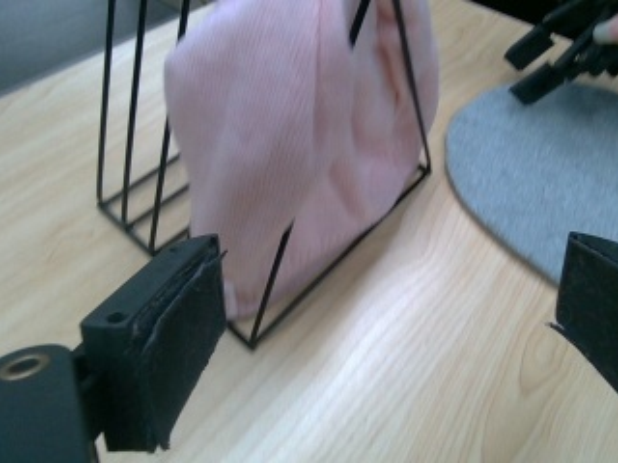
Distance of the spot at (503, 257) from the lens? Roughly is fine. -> 28 centimeters
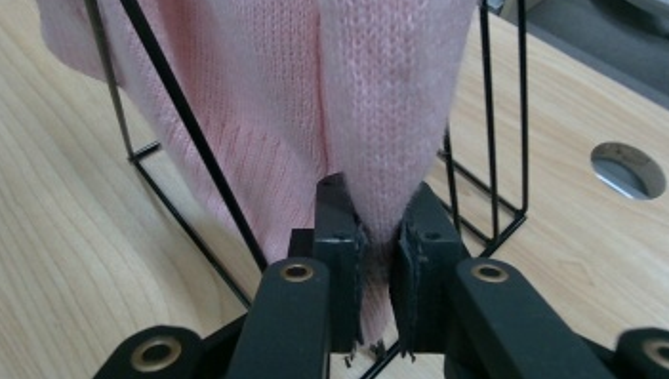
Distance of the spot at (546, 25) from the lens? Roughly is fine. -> 139 centimeters
